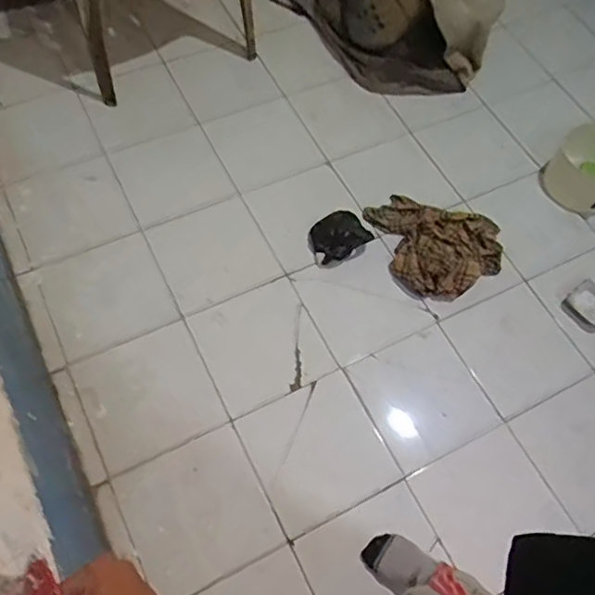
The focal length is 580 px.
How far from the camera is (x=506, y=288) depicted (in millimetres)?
1650

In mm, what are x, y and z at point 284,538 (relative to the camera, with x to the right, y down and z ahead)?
(-28, 544, 1306)

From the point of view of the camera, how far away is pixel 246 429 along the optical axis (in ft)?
4.660

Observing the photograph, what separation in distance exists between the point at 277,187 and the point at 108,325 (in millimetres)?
631

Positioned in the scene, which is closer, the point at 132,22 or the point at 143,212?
the point at 143,212

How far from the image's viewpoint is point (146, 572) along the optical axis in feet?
4.118

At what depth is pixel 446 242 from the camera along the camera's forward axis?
1677mm

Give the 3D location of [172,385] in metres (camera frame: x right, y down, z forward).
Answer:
(-0.306, 0.215, 1.420)

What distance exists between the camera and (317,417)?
1444 millimetres

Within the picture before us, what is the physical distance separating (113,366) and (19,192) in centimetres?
67.4

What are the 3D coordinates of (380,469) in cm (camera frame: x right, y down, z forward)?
(20.1, 41.7, 140.4)

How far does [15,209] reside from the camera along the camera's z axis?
169.7 cm

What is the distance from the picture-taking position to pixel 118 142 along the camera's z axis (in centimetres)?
190.6

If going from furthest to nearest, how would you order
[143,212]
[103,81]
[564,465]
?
[103,81] → [143,212] → [564,465]

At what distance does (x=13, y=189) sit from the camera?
5.599 ft

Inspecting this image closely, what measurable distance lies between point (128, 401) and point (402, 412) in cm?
67.8

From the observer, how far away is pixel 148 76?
2.054 metres

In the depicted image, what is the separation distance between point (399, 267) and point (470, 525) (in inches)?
27.25

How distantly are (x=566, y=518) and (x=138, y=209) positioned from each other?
1.411 m

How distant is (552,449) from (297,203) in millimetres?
991

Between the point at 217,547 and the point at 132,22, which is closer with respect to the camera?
the point at 217,547

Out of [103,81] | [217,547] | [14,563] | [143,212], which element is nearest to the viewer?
[14,563]
